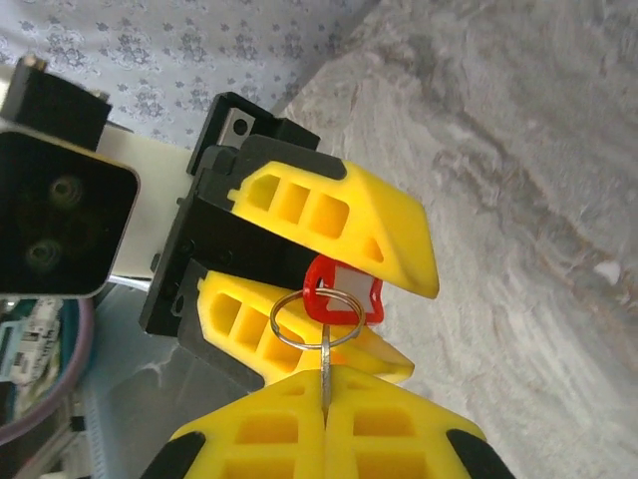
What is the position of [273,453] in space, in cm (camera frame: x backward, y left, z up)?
(-5.9, 0.7, -3.2)

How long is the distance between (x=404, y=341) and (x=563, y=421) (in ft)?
0.532

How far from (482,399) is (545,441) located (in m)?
0.059

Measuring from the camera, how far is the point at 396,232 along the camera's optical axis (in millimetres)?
98

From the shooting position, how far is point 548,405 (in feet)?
1.136

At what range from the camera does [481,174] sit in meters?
0.448

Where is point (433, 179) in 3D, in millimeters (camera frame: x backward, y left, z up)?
(-482, -140, 75)

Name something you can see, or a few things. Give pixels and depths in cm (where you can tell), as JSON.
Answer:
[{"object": "silvery split ring", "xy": [274, 321]}, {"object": "thin metal key", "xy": [324, 361], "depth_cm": 8.7}]

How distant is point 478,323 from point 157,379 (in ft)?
1.745

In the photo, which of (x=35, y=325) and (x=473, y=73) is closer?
(x=473, y=73)

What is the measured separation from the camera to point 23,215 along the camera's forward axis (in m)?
0.095

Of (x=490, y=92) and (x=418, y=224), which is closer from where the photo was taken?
(x=418, y=224)

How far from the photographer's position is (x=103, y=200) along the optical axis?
111mm

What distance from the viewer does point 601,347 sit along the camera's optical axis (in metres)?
0.337

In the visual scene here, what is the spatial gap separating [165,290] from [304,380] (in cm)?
7.3

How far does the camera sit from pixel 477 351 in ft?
1.289

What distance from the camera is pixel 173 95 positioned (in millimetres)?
642

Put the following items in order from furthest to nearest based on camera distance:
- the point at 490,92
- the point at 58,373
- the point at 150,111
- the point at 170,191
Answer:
the point at 58,373 → the point at 150,111 → the point at 490,92 → the point at 170,191
